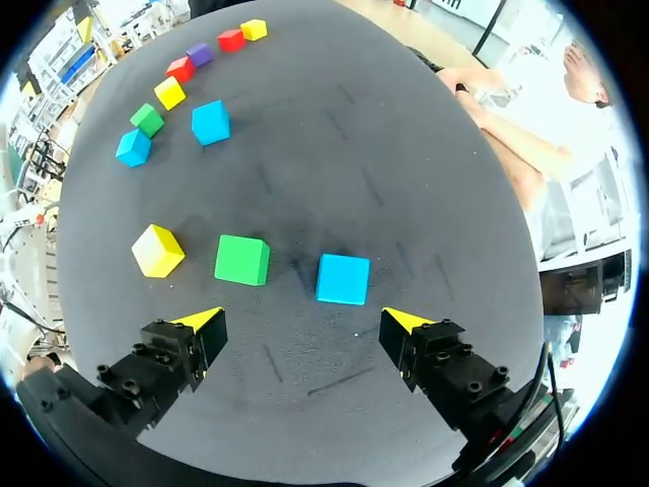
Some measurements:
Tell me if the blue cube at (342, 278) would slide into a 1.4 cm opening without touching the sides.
no
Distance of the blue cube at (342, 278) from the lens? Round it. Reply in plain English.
From where the picture was taken, the blue cube at (342, 278) is about 13 cm away.
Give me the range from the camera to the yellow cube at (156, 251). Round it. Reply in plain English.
Relative to the camera, the yellow cube at (156, 251) sits at a depth of 13 cm.
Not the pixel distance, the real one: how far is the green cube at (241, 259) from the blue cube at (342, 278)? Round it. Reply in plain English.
As the crow flies, the green cube at (241, 259) to the blue cube at (342, 278) is 6 cm.
